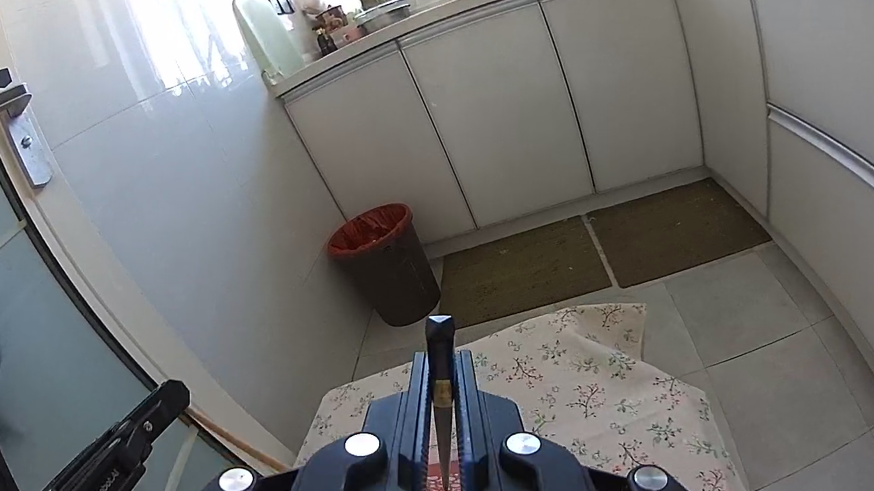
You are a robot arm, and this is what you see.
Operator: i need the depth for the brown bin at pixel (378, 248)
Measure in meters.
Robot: 1.042 meters
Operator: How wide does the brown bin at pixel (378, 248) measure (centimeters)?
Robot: 21.5 centimeters
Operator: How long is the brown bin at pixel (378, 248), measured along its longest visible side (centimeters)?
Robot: 36.5 centimeters
